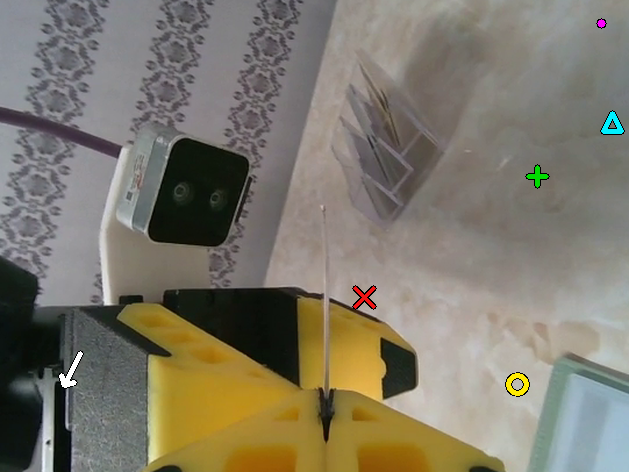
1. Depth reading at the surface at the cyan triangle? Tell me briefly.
About 239 mm.
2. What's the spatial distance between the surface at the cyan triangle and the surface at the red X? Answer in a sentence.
My estimate is 254 mm.
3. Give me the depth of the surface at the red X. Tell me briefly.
Estimated at 434 mm.
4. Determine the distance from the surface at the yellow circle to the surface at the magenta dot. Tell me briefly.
Around 213 mm, point to point.
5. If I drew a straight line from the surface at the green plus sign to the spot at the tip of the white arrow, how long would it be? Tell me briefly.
Estimated: 267 mm.
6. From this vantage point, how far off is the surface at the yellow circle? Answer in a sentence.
Its depth is about 257 mm.
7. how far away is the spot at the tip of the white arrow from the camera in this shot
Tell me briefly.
Depth: 136 mm.
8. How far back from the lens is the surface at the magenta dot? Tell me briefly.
Somewhere near 258 mm.
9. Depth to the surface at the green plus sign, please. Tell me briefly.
277 mm or so.
